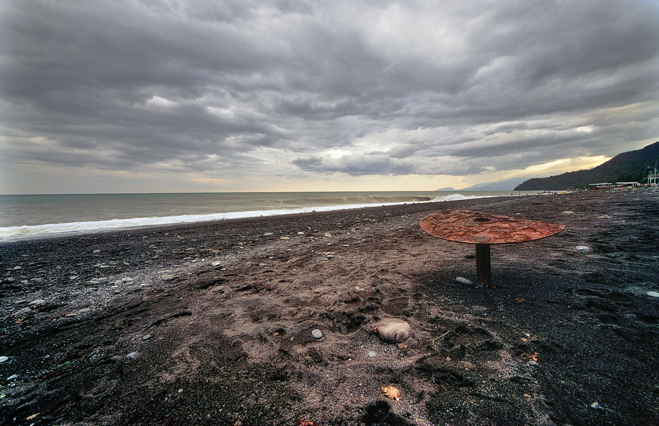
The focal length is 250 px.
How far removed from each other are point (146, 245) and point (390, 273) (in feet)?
23.0

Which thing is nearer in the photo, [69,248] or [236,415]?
[236,415]

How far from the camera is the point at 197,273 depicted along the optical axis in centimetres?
455

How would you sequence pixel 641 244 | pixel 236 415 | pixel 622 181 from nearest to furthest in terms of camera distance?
pixel 236 415
pixel 641 244
pixel 622 181

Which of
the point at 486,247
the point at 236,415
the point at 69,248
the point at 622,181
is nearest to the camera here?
the point at 236,415

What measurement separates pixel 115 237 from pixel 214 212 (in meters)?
10.7

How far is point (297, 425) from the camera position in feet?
4.78

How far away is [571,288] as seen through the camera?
3.07m

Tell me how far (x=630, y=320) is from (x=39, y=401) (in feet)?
16.1

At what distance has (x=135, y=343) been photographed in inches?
93.4

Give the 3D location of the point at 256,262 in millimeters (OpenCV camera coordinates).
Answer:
(-1530, 1042, 5145)

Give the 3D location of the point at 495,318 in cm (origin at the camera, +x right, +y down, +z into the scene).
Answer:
(170, 109, 254)

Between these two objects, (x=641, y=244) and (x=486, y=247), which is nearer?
(x=486, y=247)

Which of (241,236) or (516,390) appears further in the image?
(241,236)

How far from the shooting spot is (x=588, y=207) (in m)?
11.3

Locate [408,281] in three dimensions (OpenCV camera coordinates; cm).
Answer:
(117, 102, 367)

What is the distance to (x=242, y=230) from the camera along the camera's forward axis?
31.9 ft

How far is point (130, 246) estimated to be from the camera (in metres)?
7.12

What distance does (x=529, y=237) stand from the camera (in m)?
2.78

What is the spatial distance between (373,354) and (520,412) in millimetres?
988

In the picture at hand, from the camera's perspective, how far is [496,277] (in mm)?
3598

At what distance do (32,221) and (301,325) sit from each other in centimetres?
1943

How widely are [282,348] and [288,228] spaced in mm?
7931
